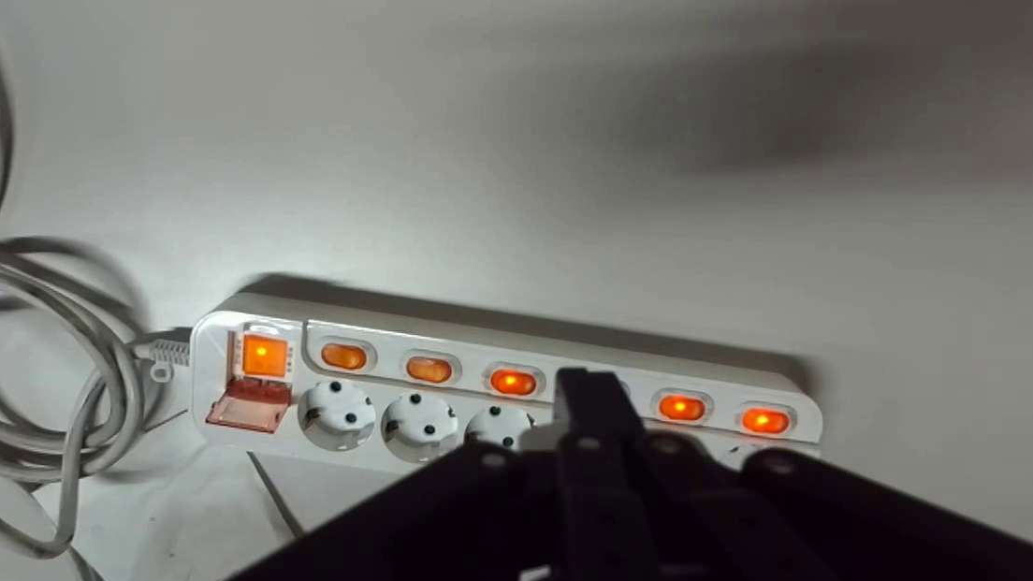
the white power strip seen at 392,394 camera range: 34 centimeters
